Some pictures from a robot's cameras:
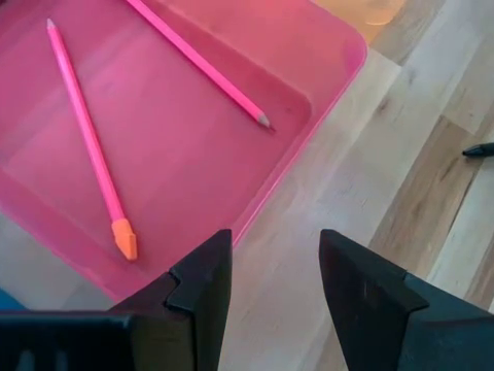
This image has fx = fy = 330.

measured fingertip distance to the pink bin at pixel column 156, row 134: 15.2 centimeters.
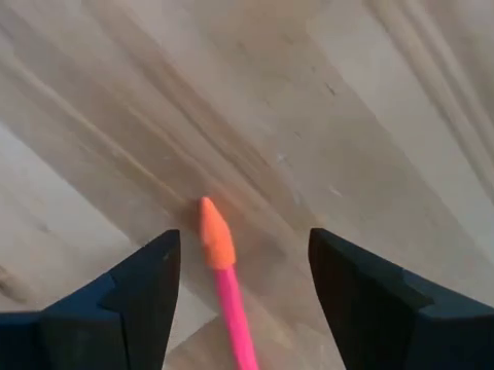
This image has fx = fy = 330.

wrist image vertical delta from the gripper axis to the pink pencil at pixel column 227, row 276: Down: 1.7 centimeters.
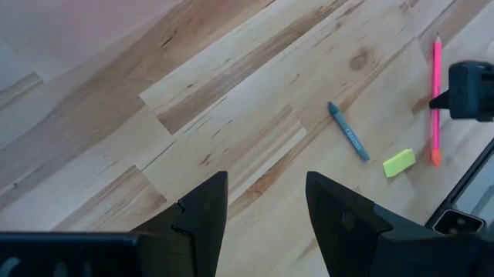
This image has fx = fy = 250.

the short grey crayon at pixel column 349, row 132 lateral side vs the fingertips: Right.
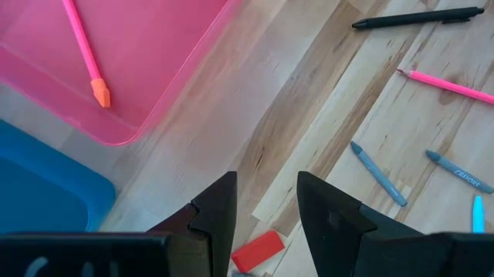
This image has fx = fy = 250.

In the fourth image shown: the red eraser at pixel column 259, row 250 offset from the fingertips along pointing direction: 9.4 centimeters.
